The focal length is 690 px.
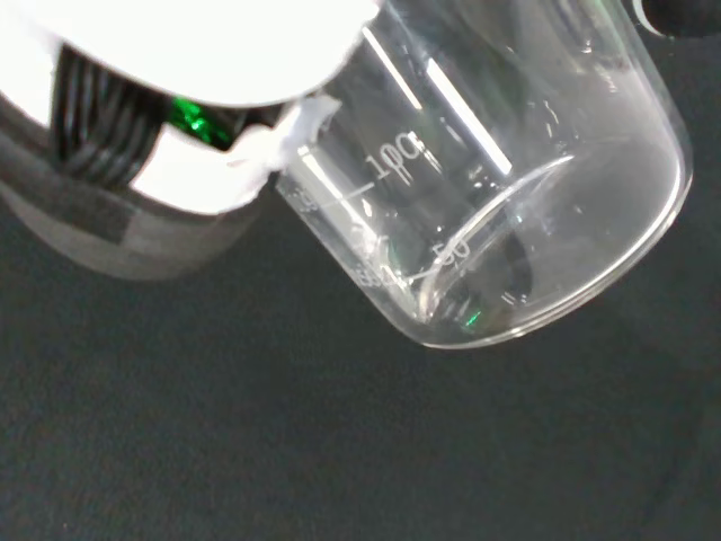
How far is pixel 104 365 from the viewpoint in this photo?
0.24 meters

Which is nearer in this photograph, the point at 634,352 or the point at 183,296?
the point at 183,296

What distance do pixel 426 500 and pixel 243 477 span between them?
0.07 meters

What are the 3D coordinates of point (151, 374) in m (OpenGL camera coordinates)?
(-0.074, -0.036, -0.241)

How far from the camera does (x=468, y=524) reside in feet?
0.89

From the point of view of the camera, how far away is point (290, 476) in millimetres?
252

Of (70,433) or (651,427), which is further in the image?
(651,427)

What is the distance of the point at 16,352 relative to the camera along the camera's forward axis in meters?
0.23

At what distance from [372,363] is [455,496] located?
62 mm

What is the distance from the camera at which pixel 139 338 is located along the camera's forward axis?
0.790 feet

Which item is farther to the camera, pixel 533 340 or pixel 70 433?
pixel 533 340

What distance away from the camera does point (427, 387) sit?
269 millimetres

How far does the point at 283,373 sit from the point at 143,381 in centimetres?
4.9

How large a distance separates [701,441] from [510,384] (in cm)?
9.5

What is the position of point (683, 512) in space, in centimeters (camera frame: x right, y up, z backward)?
(13.7, -10.4, -29.8)

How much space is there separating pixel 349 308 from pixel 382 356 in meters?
0.02

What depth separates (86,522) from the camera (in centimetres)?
23.2

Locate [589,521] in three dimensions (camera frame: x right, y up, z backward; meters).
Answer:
(0.093, -0.103, -0.285)

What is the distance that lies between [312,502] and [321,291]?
78 mm

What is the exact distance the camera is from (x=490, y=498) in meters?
0.27

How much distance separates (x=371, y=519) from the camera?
260 mm
